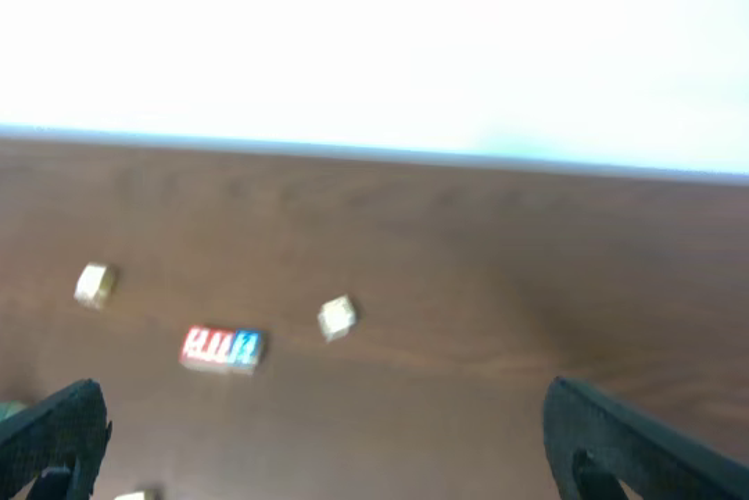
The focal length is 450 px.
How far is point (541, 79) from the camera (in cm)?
60.8
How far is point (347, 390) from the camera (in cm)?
53.0
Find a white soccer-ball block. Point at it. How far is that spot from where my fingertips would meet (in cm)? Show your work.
Where the fingertips would meet: pixel (316, 413), depth ~ 9.5 cm
White soccer-ball block: pixel (97, 277), depth ~ 61.6 cm
Forward = object depth - fingertip depth = 61.6 - 9.5 = 52.1 cm
Right of the fingertips ~ -30.2 cm
Down from the fingertips ~ 0.5 cm
Total distance = sqrt(forward**2 + right**2 + down**2) = sqrt(52.1**2 + (-30.2)**2 + 0.5**2) = 60.2 cm
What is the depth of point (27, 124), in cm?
86.6
